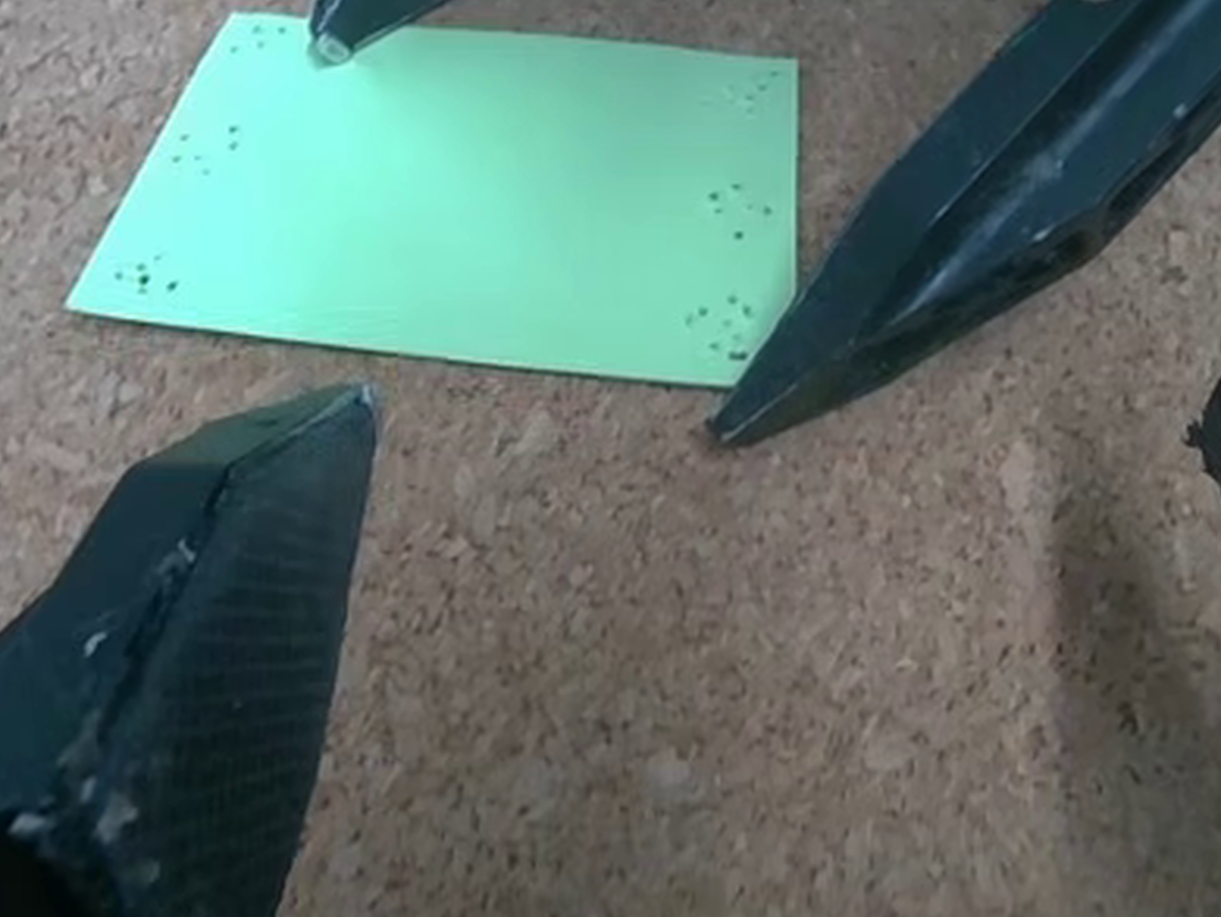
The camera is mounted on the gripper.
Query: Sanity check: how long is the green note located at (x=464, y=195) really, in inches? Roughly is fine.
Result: Probably 3 inches.
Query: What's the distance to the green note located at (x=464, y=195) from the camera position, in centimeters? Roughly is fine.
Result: About 14 centimeters from the camera.
